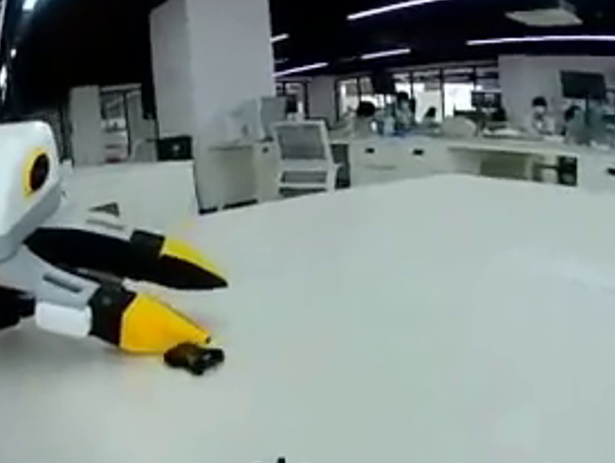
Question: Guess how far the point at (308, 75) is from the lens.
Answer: The distance from the camera to the point at (308, 75) is 611.2 centimeters.

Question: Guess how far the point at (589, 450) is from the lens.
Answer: The distance from the camera to the point at (589, 450) is 14.7 centimeters.

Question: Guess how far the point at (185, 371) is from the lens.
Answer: The distance from the camera to the point at (185, 371) is 23.8 centimeters.

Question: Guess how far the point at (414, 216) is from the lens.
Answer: The distance from the camera to the point at (414, 216) is 59.4 centimeters.

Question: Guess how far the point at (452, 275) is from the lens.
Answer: The distance from the camera to the point at (452, 275) is 36.1 centimeters.

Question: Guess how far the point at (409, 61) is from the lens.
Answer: The distance from the camera to the point at (409, 61) is 575.4 centimeters.

